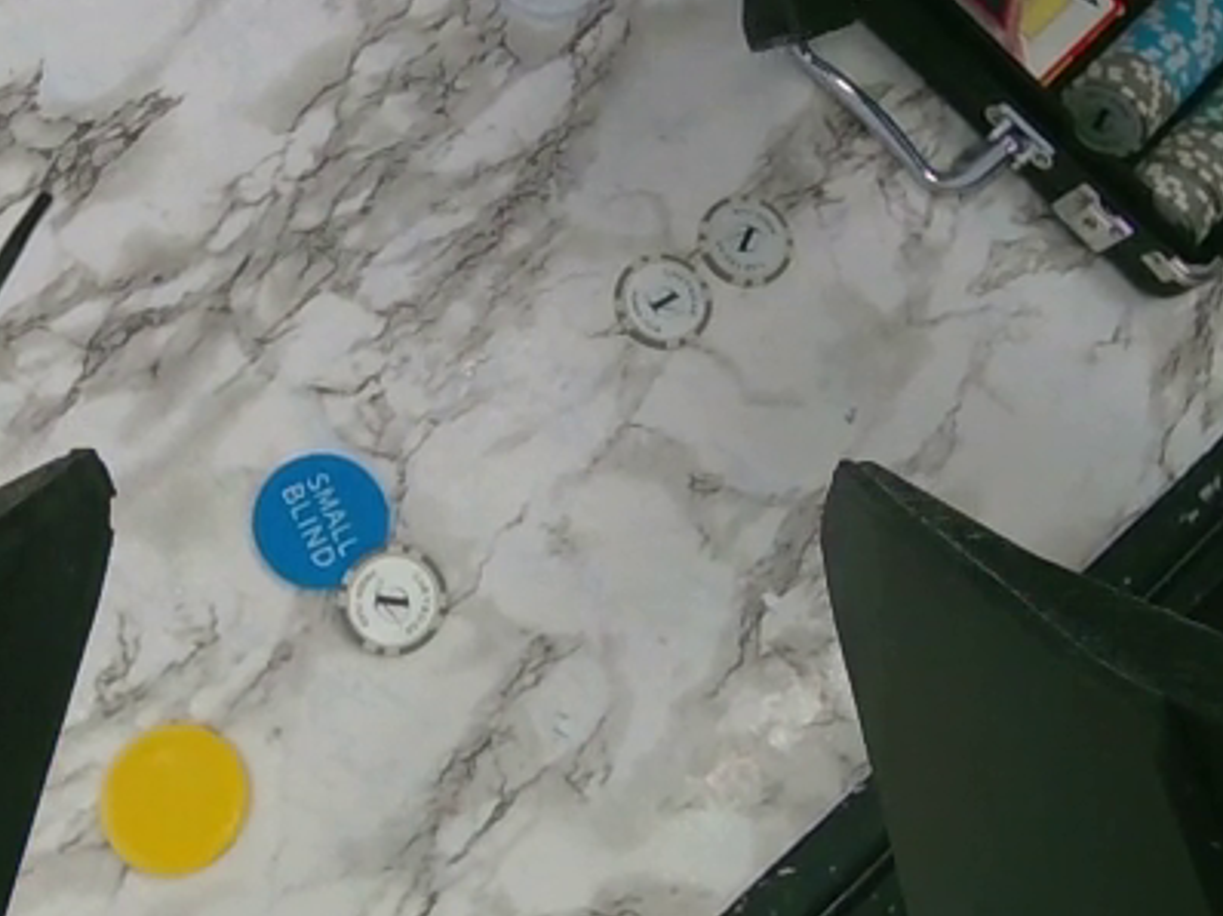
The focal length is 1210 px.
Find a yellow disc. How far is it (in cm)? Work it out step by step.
Pixel: (176, 785)
Edge pixels: (175, 726), (175, 874)
Size in pixels = 874 - 726 = 148 px
Physical size: about 4.9 cm
Depth = focal length * physical size / size in pixels = 1210 * 4.9 / 148 = 40.1 cm
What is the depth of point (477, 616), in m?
0.449
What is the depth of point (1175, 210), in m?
0.486
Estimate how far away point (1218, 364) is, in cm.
51.8
